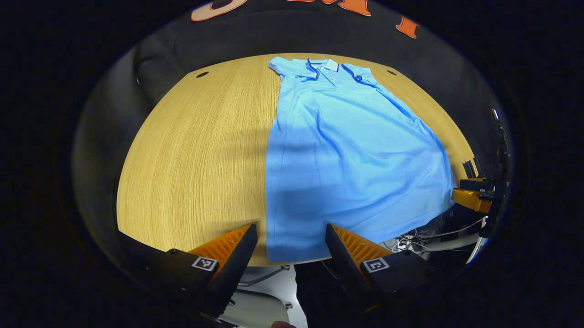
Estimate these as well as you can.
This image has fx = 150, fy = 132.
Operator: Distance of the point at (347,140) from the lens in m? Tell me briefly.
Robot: Close to 0.21 m.
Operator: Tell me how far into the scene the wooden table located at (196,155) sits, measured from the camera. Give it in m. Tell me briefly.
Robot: Roughly 0.21 m from the viewpoint.
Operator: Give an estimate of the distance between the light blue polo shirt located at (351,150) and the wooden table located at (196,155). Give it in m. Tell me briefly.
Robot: Estimated: 0.25 m.
